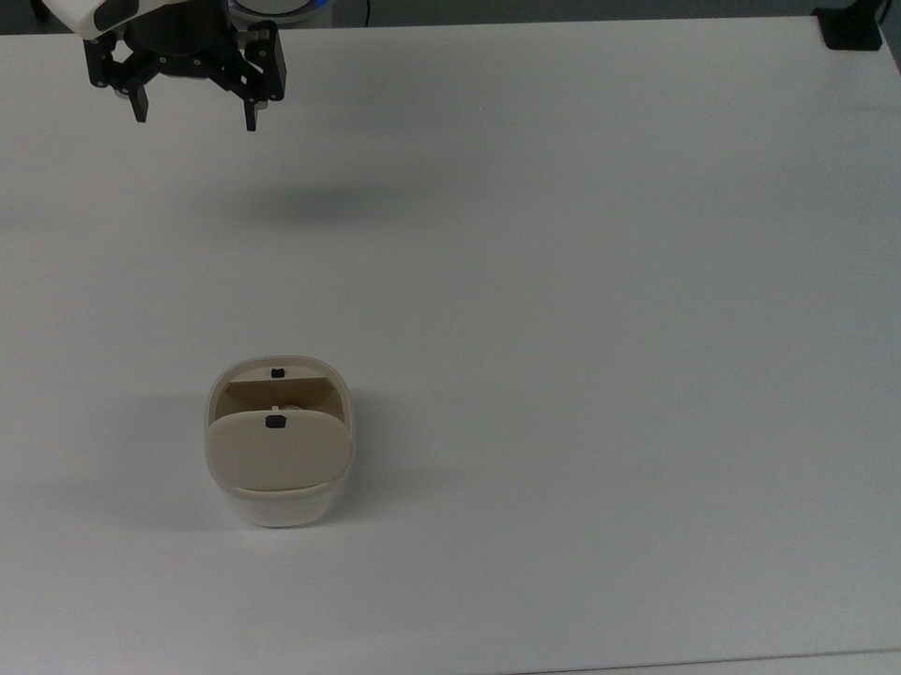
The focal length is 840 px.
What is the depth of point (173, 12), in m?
0.56
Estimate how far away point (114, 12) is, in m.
0.52
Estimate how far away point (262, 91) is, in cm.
66.8
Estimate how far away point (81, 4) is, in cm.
50.6
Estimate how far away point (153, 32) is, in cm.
57.5
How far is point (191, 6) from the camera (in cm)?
55.8
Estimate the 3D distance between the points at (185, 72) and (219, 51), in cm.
3.9
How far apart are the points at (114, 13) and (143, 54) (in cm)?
11.1
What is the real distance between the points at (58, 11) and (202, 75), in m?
0.14
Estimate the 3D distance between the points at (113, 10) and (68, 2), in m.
0.03
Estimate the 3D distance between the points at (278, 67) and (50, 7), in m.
0.19
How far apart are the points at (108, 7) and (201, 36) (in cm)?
8.3
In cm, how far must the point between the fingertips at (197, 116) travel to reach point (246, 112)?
5.3
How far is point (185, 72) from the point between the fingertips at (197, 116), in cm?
6.9
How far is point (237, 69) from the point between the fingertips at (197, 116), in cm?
7.6
